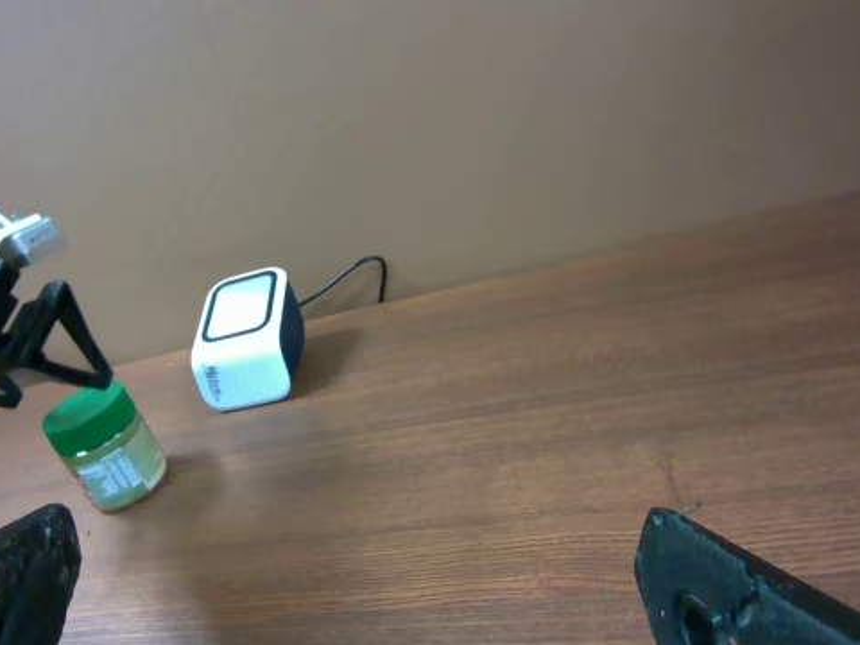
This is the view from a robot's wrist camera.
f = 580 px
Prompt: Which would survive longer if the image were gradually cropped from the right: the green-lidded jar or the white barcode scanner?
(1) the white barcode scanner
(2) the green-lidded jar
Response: (2) the green-lidded jar

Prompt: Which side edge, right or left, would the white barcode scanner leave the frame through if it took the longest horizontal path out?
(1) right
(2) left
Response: (1) right

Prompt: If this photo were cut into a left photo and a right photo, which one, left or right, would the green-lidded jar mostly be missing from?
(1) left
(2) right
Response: (2) right

